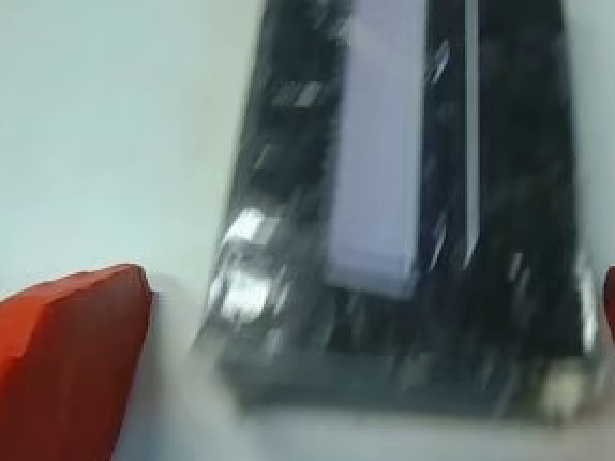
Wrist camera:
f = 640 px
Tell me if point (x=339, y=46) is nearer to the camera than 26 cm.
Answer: Yes.
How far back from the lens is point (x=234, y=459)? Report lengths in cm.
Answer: Maybe 9.7 cm.
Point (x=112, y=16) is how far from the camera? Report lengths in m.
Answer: I'd estimate 0.157 m.
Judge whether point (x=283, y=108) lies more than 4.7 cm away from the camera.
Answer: Yes.
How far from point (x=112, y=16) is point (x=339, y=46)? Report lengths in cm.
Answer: They're about 6.3 cm apart.
